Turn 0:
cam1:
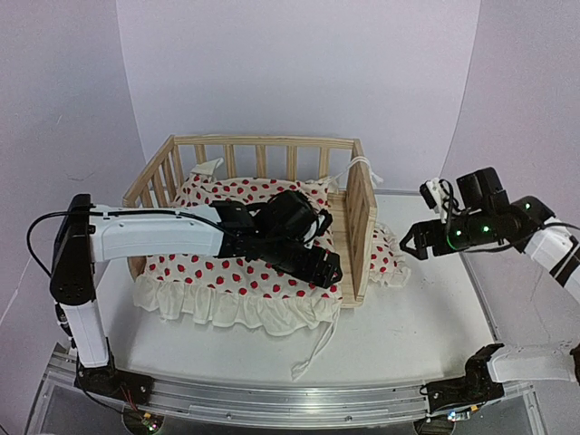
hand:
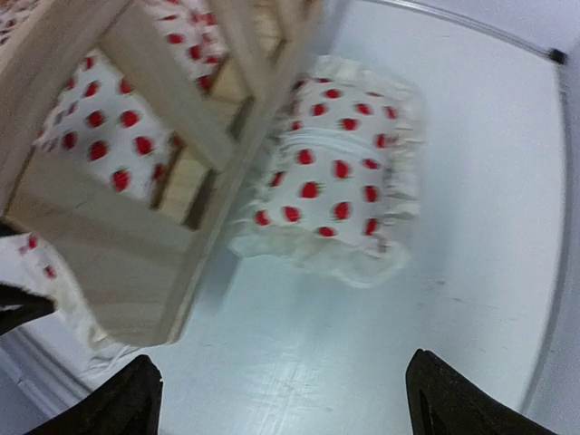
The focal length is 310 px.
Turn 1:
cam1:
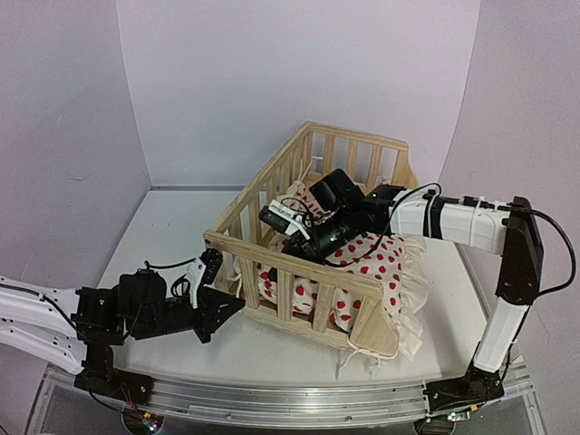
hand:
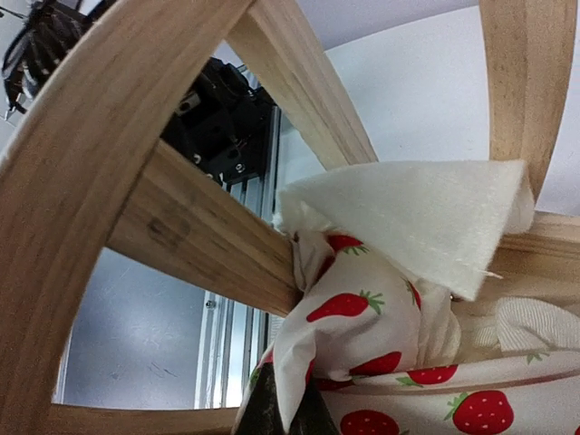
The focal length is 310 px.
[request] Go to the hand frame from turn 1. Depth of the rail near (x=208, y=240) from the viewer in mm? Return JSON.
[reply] {"estimate_mm": 75}
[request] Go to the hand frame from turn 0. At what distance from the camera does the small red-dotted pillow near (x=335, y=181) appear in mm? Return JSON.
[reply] {"estimate_mm": 283}
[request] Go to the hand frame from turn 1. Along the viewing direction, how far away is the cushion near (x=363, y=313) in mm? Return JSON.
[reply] {"estimate_mm": 94}
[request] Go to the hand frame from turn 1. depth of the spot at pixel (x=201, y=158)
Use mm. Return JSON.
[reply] {"estimate_mm": 185}
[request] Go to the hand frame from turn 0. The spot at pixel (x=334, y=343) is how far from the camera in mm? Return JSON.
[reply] {"estimate_mm": 302}
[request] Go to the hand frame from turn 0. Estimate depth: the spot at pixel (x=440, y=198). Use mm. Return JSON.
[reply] {"estimate_mm": 319}
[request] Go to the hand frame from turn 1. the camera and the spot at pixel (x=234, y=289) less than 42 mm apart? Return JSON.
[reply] {"estimate": false}
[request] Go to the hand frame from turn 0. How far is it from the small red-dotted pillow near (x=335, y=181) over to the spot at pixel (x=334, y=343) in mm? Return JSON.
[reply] {"estimate_mm": 165}
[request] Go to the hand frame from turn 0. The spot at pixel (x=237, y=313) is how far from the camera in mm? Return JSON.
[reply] {"estimate_mm": 326}
